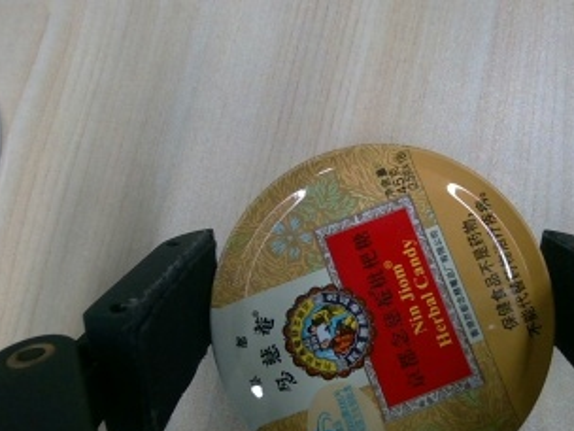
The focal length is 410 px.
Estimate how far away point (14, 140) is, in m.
0.112
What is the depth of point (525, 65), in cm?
11.4
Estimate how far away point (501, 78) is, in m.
0.114
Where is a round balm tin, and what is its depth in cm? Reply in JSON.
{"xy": [382, 303], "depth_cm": 8.3}
